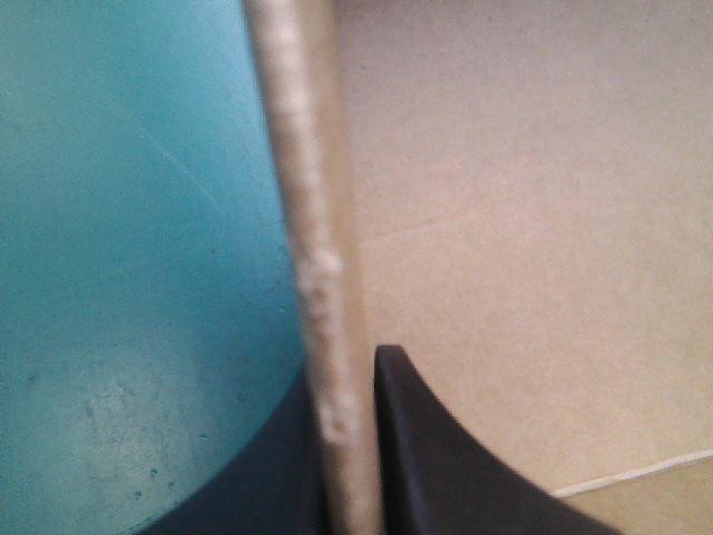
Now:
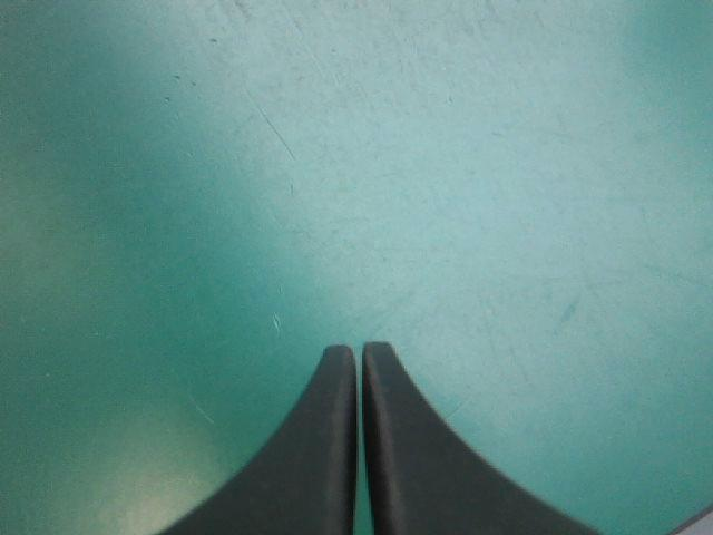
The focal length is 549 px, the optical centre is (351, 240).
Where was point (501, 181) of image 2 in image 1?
out of view
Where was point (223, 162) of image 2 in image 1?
out of view
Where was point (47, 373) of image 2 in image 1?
out of view
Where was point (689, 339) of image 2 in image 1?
out of view
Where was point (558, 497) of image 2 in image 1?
out of view
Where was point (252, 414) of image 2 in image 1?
out of view
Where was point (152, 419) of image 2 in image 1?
out of view
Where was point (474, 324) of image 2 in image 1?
out of view
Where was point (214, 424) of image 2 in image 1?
out of view
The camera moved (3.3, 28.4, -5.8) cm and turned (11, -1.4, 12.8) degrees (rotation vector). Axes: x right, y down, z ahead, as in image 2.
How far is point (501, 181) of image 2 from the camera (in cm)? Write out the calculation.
Same point in image 1: out of view, so can't triangulate
Estimated depth ≈ 29.2 cm
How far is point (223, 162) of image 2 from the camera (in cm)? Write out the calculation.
Same point in image 1: out of view, so can't triangulate
Estimated depth ≈ 29.5 cm
